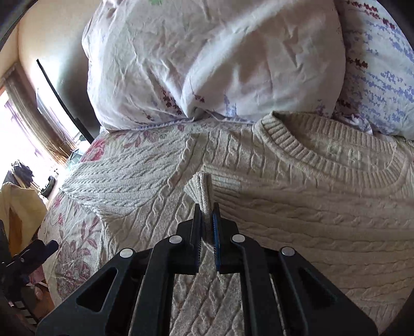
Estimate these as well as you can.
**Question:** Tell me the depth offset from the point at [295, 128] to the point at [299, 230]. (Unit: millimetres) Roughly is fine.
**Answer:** -49 millimetres

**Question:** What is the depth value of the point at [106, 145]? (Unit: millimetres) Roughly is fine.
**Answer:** 330 millimetres

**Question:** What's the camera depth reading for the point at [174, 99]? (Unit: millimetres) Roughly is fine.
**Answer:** 209 millimetres

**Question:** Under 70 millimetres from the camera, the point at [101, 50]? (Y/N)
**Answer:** N

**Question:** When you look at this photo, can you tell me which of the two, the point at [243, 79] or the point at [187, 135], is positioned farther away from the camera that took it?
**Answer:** The point at [187, 135]

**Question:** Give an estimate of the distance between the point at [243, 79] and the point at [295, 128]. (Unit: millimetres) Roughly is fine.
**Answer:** 79 millimetres

